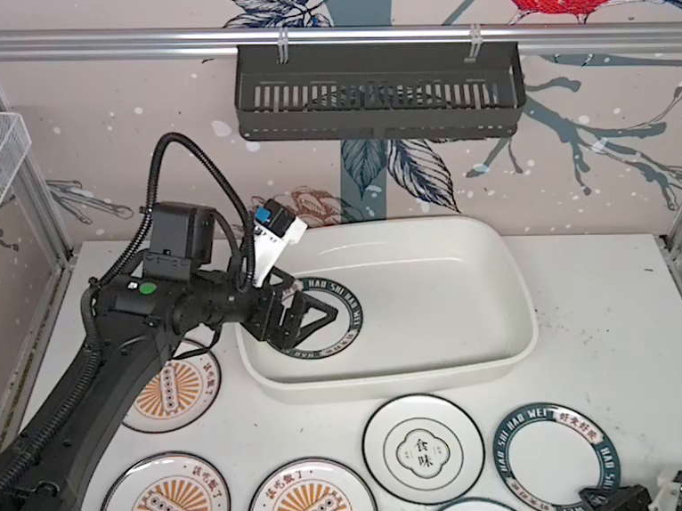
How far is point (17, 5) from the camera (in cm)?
91.4
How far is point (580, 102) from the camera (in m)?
1.05
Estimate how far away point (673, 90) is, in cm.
103.9
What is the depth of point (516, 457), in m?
0.95
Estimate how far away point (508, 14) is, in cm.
95.1
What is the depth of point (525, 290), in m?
1.05
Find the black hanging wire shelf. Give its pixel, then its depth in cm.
(315, 92), 95.7 cm
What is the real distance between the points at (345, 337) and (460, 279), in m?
0.25
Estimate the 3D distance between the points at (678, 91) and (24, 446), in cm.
105.9
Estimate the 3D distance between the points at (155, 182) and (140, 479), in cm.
47.8
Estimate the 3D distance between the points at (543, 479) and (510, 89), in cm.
56.5
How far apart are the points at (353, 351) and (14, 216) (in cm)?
64.9
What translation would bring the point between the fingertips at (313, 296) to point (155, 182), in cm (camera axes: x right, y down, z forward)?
-15.3, -11.3, -15.7
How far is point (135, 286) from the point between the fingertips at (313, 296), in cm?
25.7
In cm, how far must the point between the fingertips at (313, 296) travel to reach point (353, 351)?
27.7
